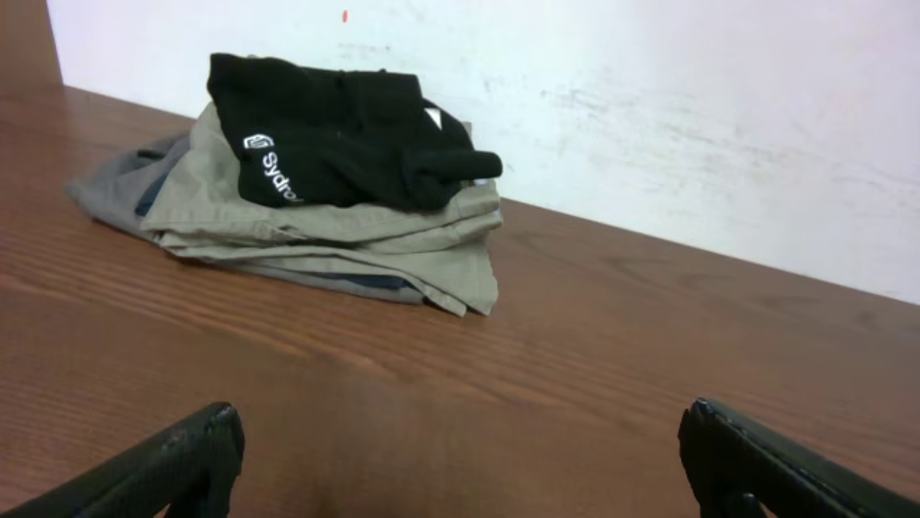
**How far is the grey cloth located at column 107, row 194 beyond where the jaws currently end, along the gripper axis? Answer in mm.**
About 283 mm along the axis.

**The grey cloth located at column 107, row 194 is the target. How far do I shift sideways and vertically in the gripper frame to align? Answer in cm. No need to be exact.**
Move 29 cm to the left and 4 cm down.

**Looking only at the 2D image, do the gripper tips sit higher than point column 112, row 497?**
Yes.

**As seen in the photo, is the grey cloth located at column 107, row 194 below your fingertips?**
No.

